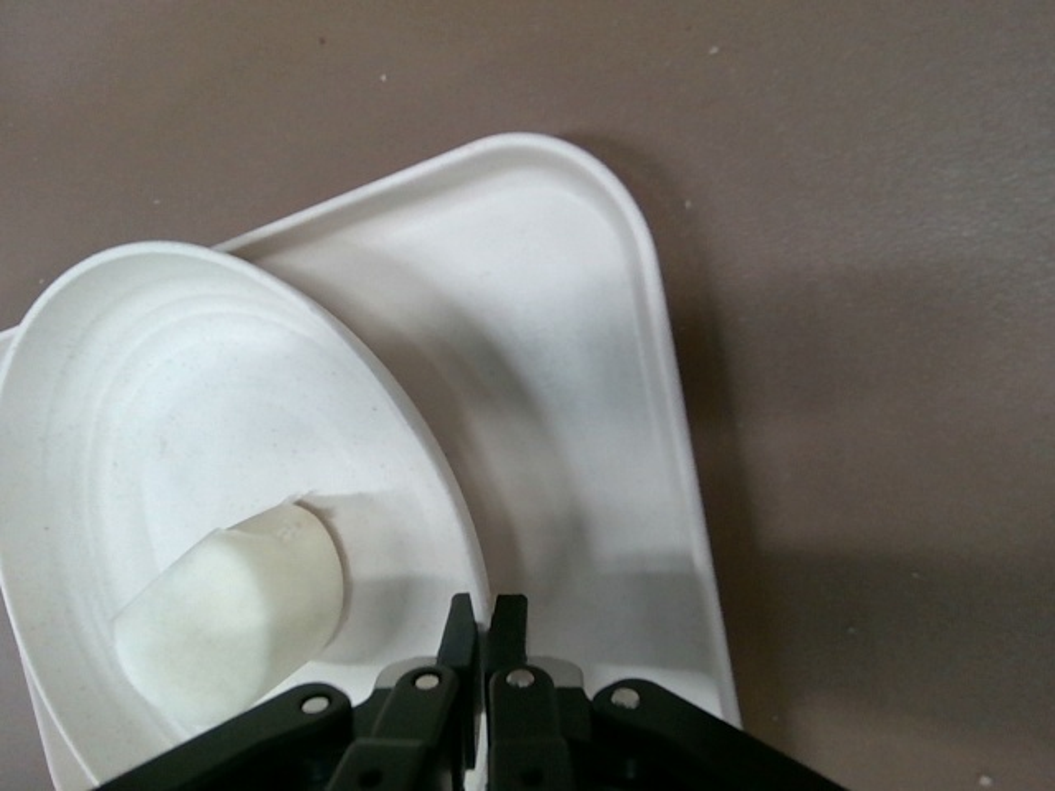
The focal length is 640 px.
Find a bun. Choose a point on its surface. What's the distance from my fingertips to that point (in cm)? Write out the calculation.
Where the fingertips would meet: at (489, 630), depth ≈ 16.4 cm
Bun: at (233, 612), depth ≈ 15.9 cm
Ahead = object depth − fingertip depth = 15.9 − 16.4 = -0.5 cm
Right of the fingertips ≈ -6.4 cm
Down from the fingertips ≈ -0.6 cm
Distance = √(ahead² + right² + down²) = √((-0.5)² + (-6.4)² + (-0.6)²) = 6.4 cm
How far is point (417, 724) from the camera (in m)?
0.103
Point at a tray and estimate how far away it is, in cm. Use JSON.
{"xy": [561, 414], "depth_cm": 15.2}
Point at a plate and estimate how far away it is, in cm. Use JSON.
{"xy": [183, 414], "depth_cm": 19.8}
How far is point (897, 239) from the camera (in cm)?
12.0
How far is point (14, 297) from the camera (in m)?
0.257
